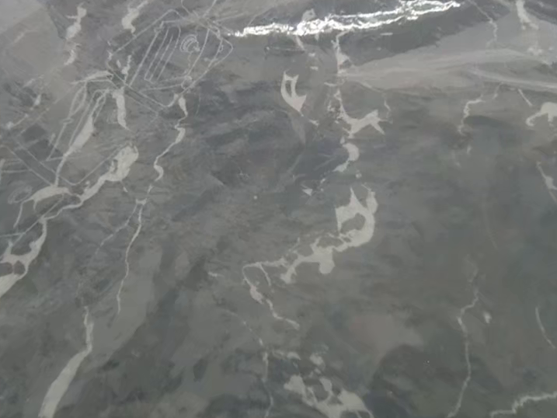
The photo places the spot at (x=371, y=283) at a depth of 19.6 cm.
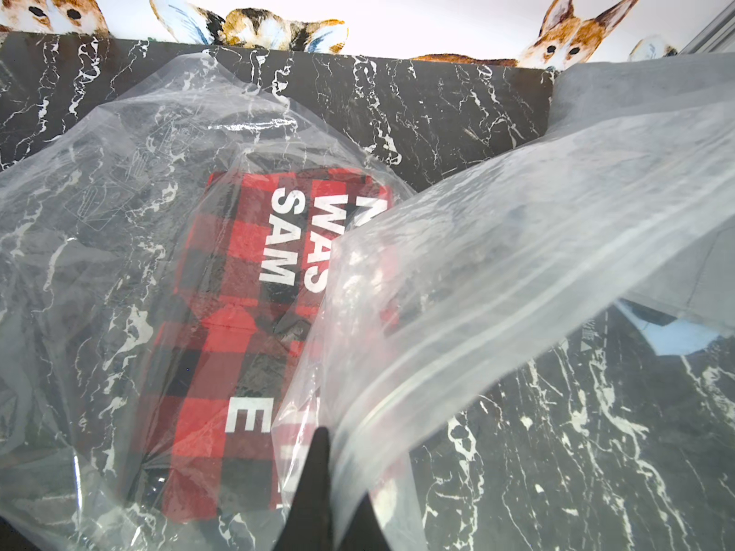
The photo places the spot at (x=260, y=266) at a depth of 31.4 cm.
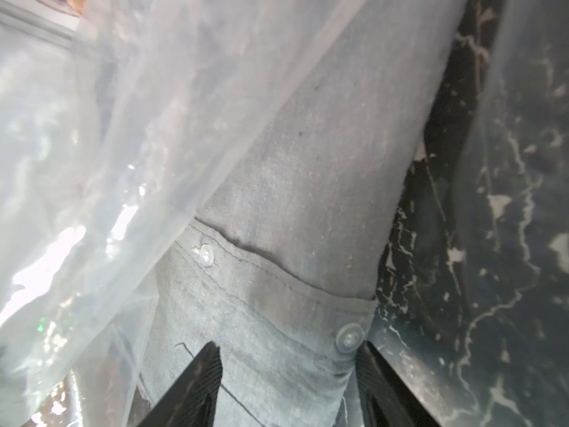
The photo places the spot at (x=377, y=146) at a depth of 9.1 cm.
